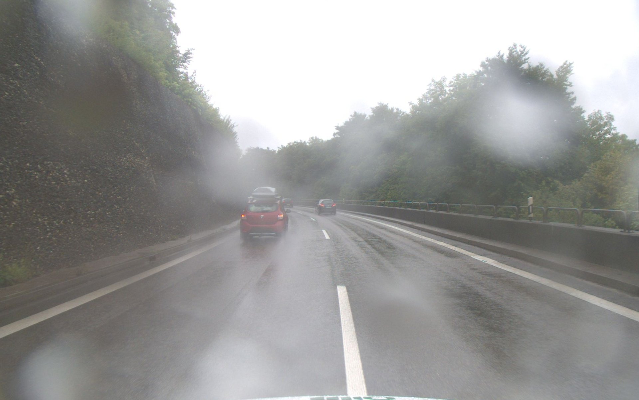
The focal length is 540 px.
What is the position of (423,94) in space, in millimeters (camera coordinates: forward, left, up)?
(51867, -9492, 9399)

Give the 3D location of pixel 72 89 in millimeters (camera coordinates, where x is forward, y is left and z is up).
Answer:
(13644, 6405, 2593)

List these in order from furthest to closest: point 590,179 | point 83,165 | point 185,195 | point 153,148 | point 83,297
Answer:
point 590,179 > point 185,195 > point 153,148 > point 83,165 > point 83,297

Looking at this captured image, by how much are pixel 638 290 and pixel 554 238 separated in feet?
17.0

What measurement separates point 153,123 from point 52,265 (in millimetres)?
10597

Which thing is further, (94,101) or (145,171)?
(145,171)

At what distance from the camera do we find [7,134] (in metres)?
9.89

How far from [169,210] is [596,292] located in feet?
47.0

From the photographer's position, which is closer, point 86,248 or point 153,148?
point 86,248

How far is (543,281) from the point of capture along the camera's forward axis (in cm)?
996

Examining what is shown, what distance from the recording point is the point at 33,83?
11692 mm

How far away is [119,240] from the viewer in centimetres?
1369

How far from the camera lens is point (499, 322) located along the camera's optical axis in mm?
6782

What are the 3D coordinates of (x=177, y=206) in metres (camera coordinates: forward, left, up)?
(20.17, 5.51, -0.35)

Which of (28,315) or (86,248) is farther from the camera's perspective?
(86,248)

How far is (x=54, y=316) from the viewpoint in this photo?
23.4ft

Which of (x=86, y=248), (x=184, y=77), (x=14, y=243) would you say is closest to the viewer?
(x=14, y=243)

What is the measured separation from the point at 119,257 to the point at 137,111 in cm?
730

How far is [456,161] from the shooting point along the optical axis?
4160cm

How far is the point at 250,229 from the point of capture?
18717 mm

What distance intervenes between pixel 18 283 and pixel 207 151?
22.5 meters

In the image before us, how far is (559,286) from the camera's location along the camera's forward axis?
30.8ft

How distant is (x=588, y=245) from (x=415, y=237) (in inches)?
406
